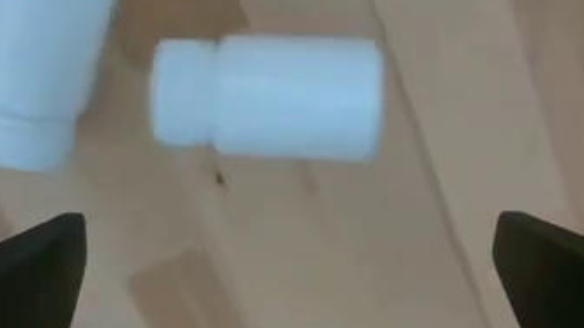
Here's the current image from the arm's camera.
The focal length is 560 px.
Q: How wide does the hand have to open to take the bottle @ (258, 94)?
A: 38 millimeters
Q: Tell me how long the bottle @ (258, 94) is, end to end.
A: 71 millimeters
